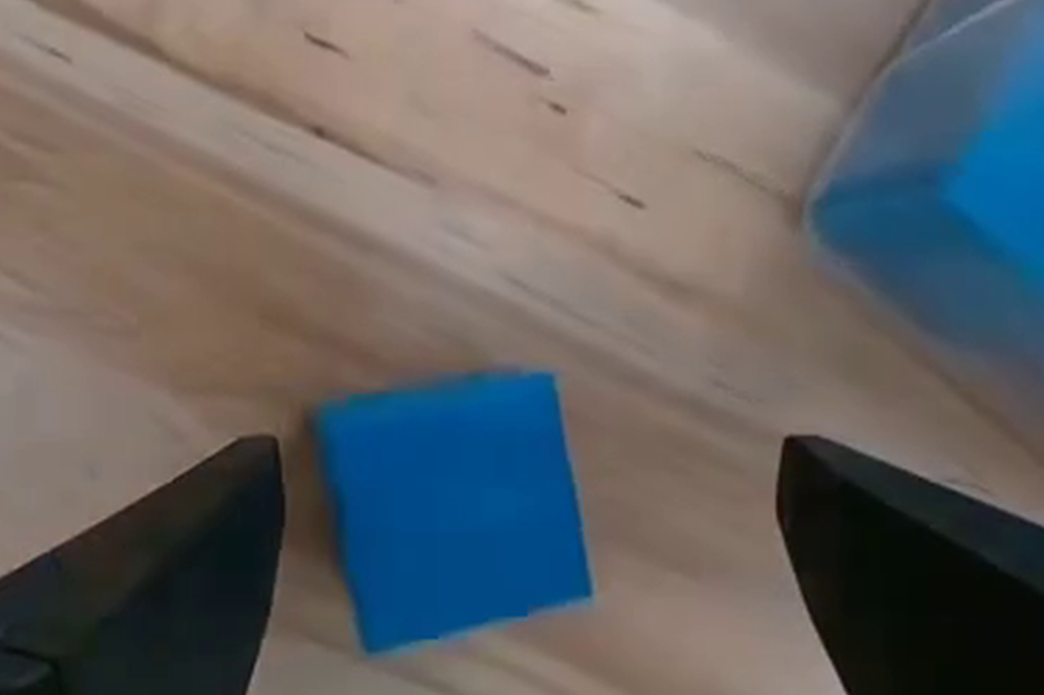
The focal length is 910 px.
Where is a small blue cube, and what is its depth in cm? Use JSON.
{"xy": [448, 450], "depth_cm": 11.2}
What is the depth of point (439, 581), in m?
0.112
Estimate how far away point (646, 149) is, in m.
0.150
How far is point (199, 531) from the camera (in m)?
0.080
